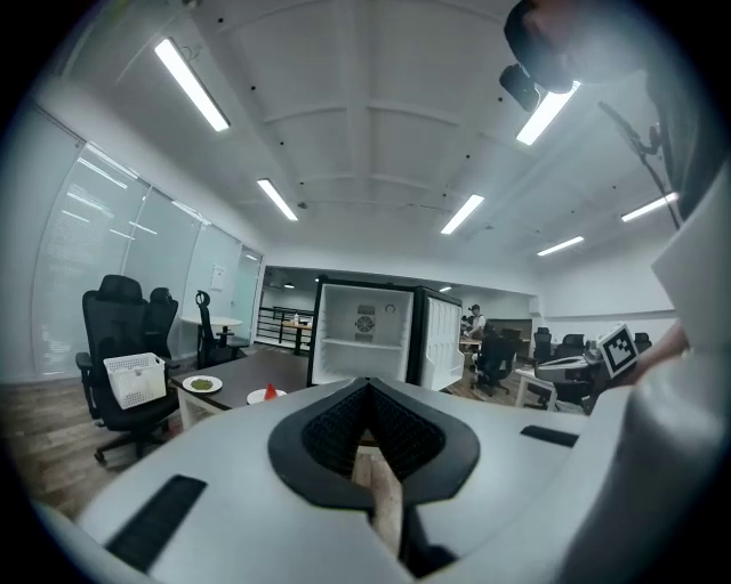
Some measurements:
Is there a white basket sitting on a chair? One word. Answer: Yes
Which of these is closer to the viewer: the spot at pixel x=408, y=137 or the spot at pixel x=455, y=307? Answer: the spot at pixel x=455, y=307
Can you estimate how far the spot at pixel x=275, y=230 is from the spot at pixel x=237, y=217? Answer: 1.33 m
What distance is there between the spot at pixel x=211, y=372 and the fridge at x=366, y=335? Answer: 0.79 m
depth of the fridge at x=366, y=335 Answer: 0.89 m
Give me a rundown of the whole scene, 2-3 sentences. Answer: It's a wide fisheye shot of an open-plan office with wood-look flooring, bright strip lights on the ceiling and glass partitions on the left. The gripper's dark jaws are at the bottom centre, with a table holding two white plates and an open, empty-looking mini fridge beyond them. Black office chairs are on both sides, someone is in the background, and part of another person is close to the camera on the right.
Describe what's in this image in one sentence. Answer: A fisheye view from a gripper in an office, facing a dark table with plates on it and a small open fridge.
